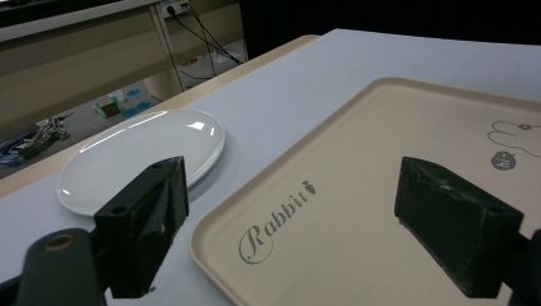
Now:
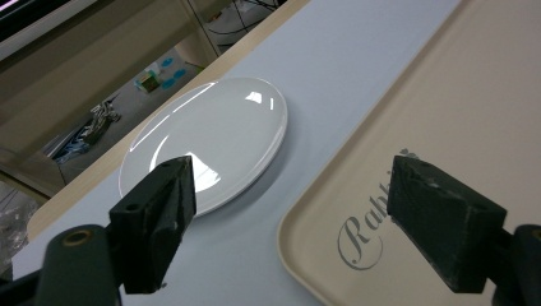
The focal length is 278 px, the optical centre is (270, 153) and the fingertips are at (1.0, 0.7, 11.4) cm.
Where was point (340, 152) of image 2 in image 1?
[257, 176]
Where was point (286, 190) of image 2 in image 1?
[208, 201]
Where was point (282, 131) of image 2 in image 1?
[217, 154]
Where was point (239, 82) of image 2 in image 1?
[187, 113]
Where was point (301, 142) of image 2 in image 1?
[230, 165]
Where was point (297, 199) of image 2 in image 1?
[215, 207]
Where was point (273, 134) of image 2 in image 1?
[208, 156]
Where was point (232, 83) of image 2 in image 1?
[182, 113]
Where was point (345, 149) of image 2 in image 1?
[261, 175]
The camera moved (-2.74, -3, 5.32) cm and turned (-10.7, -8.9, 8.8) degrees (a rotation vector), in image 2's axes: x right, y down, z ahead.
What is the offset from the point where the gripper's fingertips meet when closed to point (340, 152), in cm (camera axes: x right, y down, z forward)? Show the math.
Same point in image 1: (257, 176)
Lens distortion: small
Without the rotation = (257, 176) rotated by (10.7, 8.9, -8.8) degrees = (300, 122)
Parallax in x = 300 − 340 = -40 px
Pixels from centre = 300 − 270 = 30 px
Depth = (focal length × move right − pixels from centre × move ahead) / parallax = (278 × (-2.74) − 30 × 5.32) / (-40) = (-761.72 − 159.6) / (-40) = -921.32 / (-40) = 23.0 cm
Right of the camera = (x − centre x) × depth / focal length = (340 − 270) × 23.0 / 278 = 5.8 cm
Down from the camera = (y − centre y) × depth / focal length = (152 − 153) × 23.0 / 278 = -0.1 cm
Offset = (right, down, depth) − fingertips = (5.8, -0.1, 23.0) − (1.0, 0.7, 11.4) = (4.8, -0.8, 11.6) cm
If I closed now, would that point be between the fingertips? no
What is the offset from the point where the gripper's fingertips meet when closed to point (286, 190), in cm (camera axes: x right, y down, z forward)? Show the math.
Same point in image 1: (208, 201)
Lens distortion: small
Without the rotation = (208, 201) rotated by (10.7, 8.9, -8.8) degrees = (257, 154)
Parallax in y = 154 − 190 = -36 px
Pixels from centre = 154 − 153 = 1 px
Depth = (focal length × move down − pixels from centre × move ahead) / parallax = (278 × (-3) − 1 × 5.32) / (-36) = (-834 − 5.32) / (-36) = -839.32 / (-36) = 23.3 cm
Right of the camera = (x − centre x) × depth / focal length = (286 − 270) × 23.3 / 278 = 1.3 cm
Down from the camera = (y − centre y) × depth / focal length = (190 − 153) × 23.3 / 278 = 3.1 cm
Offset = (right, down, depth) − fingertips = (1.3, 3.1, 23.3) − (1.0, 0.7, 11.4) = (0.3, 2.4, 11.9) cm
If I closed now, would that point be between the fingertips? no
